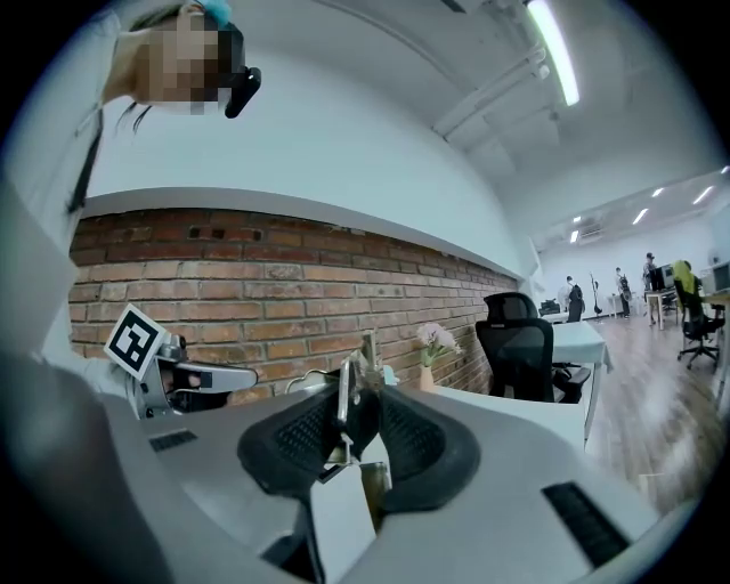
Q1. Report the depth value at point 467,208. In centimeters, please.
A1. 103.2 cm

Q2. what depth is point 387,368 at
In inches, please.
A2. 20.1 in

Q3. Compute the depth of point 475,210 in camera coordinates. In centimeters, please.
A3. 112.6 cm

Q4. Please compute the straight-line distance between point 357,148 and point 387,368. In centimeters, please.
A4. 82.9 cm

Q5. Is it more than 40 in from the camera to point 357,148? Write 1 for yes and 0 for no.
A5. 0

